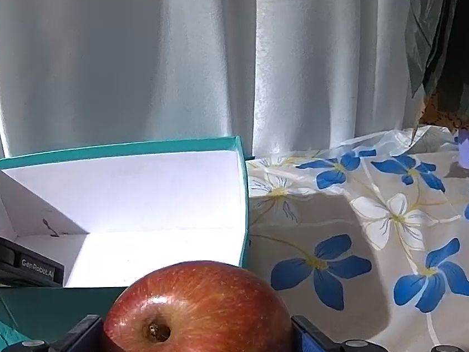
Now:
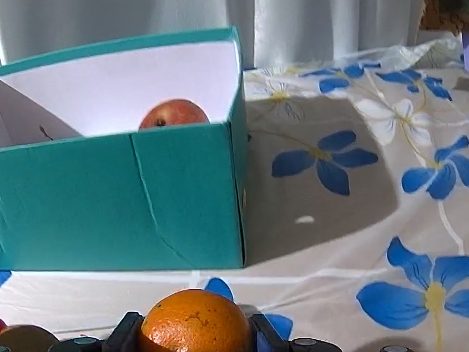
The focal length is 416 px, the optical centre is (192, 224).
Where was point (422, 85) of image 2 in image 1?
[416, 175]
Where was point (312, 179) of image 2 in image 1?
[309, 291]
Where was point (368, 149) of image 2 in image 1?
[362, 255]
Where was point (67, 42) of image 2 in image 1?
[69, 129]
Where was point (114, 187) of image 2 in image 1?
hidden
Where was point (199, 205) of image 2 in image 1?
hidden
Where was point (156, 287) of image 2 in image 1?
out of view
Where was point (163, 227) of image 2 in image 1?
out of view
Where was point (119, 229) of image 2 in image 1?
out of view
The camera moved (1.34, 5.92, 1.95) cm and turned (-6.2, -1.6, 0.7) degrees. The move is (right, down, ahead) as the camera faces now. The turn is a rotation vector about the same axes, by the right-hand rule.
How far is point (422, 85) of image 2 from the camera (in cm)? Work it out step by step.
Match in image 1: (416, 175)
Lens distortion: too large to triangulate
Depth ≈ 46.5 cm
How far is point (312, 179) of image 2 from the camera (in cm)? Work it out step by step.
Match in image 1: (309, 291)
Lens distortion: too large to triangulate
Depth ≈ 34.5 cm
